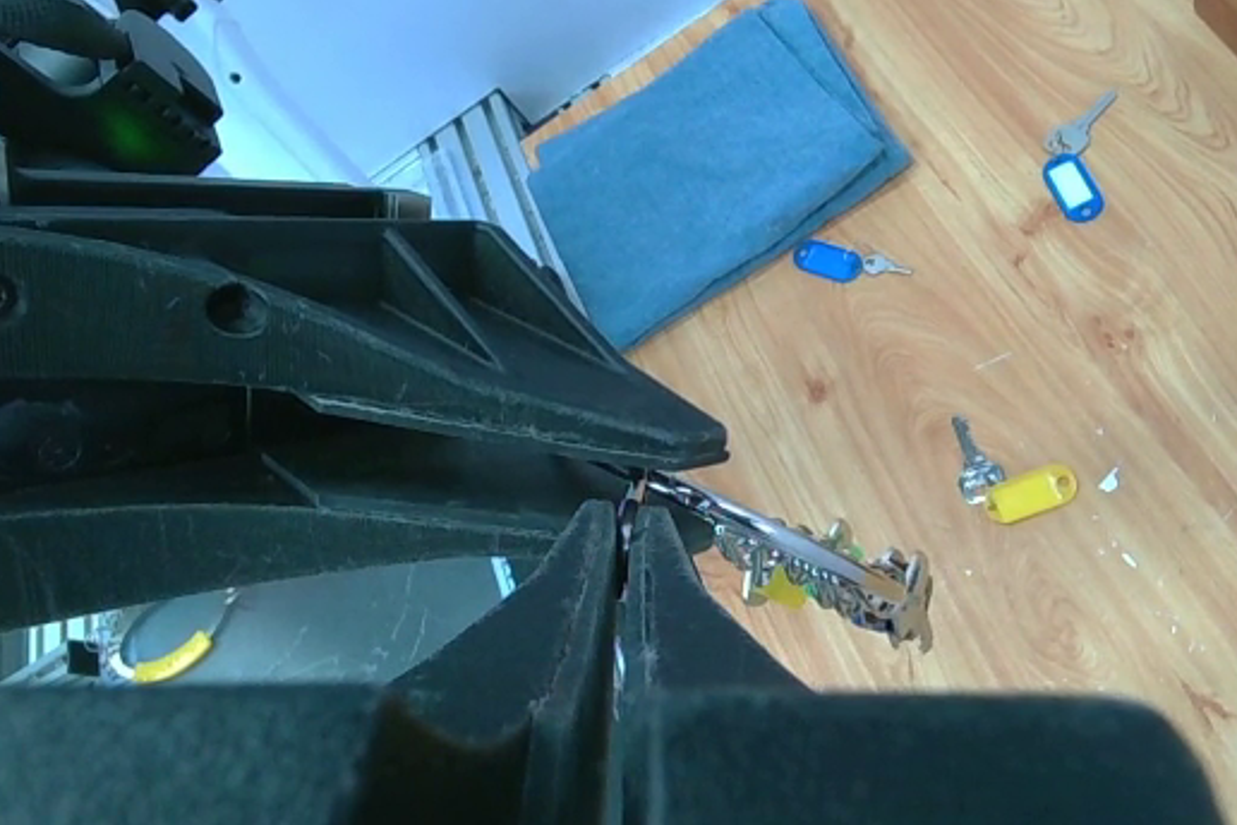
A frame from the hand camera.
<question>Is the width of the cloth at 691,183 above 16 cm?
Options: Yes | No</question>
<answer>Yes</answer>
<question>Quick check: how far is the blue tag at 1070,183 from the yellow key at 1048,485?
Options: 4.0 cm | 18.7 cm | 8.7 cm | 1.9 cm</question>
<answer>18.7 cm</answer>
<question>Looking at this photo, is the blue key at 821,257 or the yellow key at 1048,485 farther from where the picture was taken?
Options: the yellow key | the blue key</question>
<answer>the blue key</answer>
